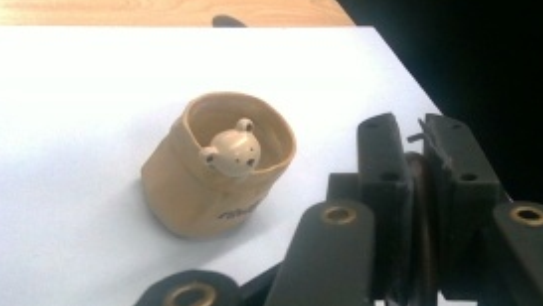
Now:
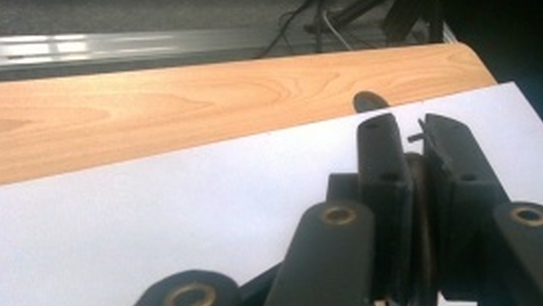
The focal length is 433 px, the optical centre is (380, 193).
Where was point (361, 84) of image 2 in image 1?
[220, 8]
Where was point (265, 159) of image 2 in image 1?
[111, 51]
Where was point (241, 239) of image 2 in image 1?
[84, 119]
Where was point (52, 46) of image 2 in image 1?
out of view
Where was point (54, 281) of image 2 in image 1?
out of view
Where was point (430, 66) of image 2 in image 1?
[292, 5]
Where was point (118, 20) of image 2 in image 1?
out of view
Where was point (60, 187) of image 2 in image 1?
out of view
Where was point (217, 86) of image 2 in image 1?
out of view
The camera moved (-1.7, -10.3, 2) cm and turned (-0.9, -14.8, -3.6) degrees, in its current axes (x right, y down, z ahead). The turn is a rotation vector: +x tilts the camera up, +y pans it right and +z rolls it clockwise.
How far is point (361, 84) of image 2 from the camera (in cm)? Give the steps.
In image 1: (220, 8)
Lens distortion: small
With the camera's turn undone = (220, 8) rotated by (0.9, 14.8, 3.6) degrees = (349, 4)
Shift in y = 4 - 84 = -80 px
Pixels from centre = 4 - 193 = -189 px
Depth = (focal length · move down - pixels from centre · move ahead) / shift = (433 · (-10.3) - (-189) · 2) / (-80) = (-4459.9 - (-378)) / (-80) = -4081.9 / (-80) = 51.0 cm
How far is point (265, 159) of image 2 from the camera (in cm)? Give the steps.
In image 1: (111, 51)
Lens distortion: small
With the camera's turn undone = (111, 51) rotated by (0.9, 14.8, 3.6) degrees = (254, 48)
Shift in y = 48 - 159 = -111 px
Pixels from centre = 48 - 193 = -145 px
Depth = (focal length · move down - pixels from centre · move ahead) / shift = (433 · (-10.3) - (-145) · 2) / (-111) = (-4459.9 - (-290)) / (-111) = -4169.9 / (-111) = 37.6 cm
